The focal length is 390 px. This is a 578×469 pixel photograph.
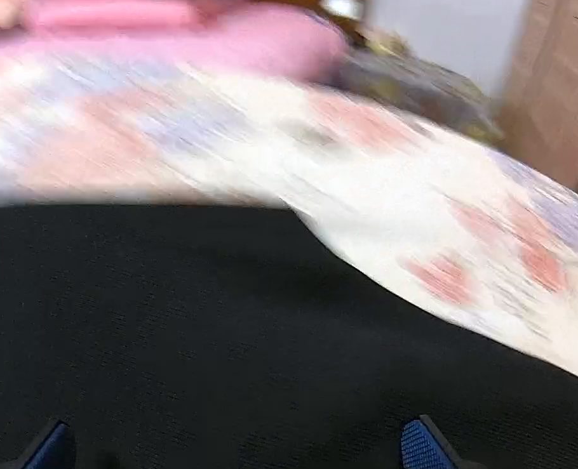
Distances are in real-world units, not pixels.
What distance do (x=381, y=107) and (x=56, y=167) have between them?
31.5 cm

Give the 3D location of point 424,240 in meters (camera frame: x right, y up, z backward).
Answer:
(0.086, -0.001, -0.239)

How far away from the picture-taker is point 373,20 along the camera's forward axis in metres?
1.421

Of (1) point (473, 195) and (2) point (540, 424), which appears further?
(1) point (473, 195)

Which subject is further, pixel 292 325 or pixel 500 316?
pixel 500 316

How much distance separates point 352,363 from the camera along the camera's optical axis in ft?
0.459

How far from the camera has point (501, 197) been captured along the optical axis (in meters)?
0.306

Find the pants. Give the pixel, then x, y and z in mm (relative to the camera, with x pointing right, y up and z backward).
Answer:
[213,338], at (-29, -40, -144)

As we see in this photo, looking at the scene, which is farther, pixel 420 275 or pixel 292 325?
pixel 420 275

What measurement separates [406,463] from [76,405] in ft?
0.395

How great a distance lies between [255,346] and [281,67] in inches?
33.14

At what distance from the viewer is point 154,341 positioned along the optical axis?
0.461 feet

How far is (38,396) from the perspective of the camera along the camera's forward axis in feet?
0.383

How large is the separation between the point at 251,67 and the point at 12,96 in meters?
0.528

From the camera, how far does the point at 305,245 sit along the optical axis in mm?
182

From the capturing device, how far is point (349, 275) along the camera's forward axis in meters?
0.176

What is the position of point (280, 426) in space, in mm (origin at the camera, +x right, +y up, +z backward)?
(-2, -65, -122)

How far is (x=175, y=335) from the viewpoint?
0.470 feet
